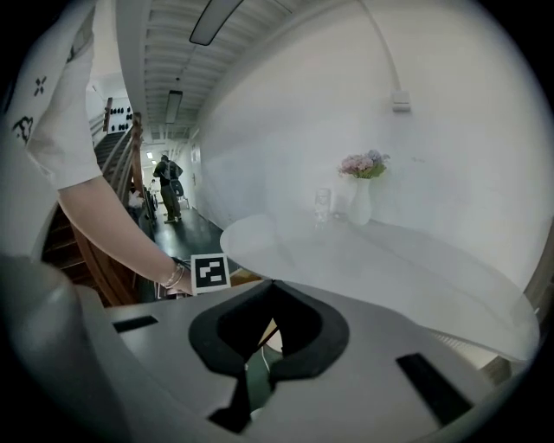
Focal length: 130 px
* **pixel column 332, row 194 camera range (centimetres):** 70.5
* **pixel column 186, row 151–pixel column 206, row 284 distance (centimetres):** 534.0
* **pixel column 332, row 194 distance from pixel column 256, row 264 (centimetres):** 59.6
